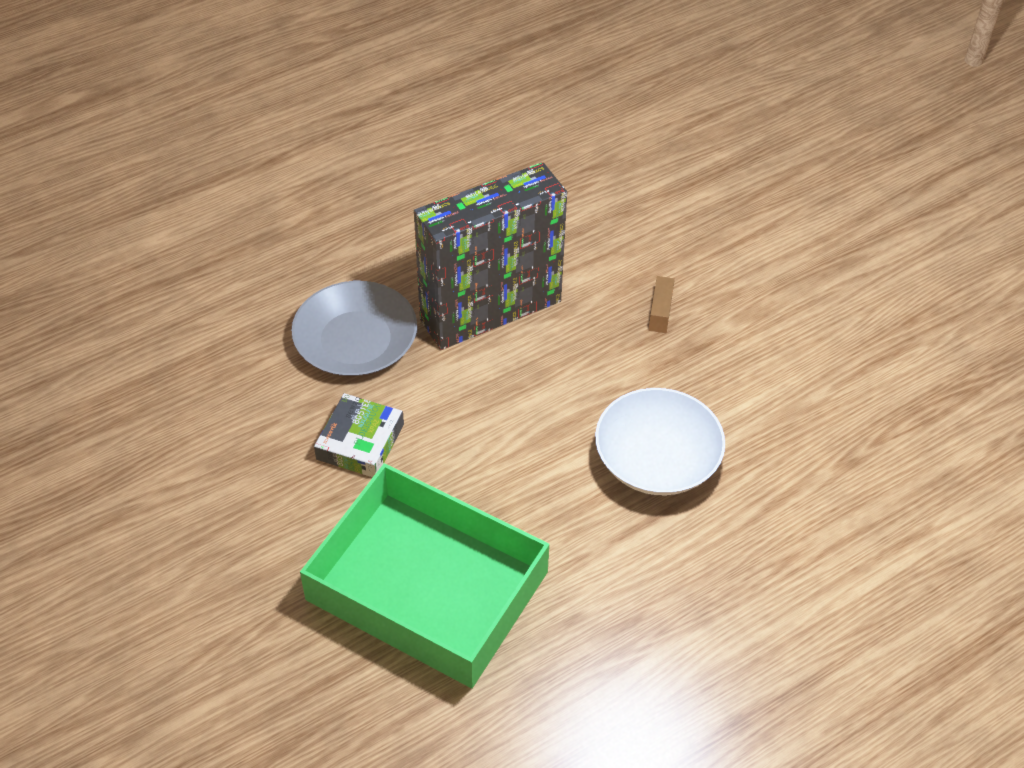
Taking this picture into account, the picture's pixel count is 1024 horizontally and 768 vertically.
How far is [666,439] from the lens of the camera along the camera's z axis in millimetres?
1733

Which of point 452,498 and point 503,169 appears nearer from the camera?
point 452,498

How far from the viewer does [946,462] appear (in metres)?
1.722

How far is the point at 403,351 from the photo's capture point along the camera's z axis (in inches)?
70.41

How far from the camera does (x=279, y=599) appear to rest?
1.596m

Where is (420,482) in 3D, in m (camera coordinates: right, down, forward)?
(-0.103, 0.111, 1.623)

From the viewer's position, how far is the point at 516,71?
2.163 m

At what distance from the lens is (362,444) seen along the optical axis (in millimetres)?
1694

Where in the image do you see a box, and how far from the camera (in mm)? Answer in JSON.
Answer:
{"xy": [490, 254], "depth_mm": 1734}

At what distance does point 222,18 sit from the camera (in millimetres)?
2234

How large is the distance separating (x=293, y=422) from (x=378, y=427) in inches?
4.46

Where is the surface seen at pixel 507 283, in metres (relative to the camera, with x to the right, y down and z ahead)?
(-0.006, -0.124, 1.790)

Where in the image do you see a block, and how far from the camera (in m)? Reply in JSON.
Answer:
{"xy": [661, 304], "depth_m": 1.833}

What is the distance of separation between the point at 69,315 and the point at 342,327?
0.352m

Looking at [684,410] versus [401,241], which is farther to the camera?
[401,241]

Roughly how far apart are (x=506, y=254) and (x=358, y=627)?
0.484m

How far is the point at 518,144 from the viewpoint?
6.767ft

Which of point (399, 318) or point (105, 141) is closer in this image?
point (399, 318)

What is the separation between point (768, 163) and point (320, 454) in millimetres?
787
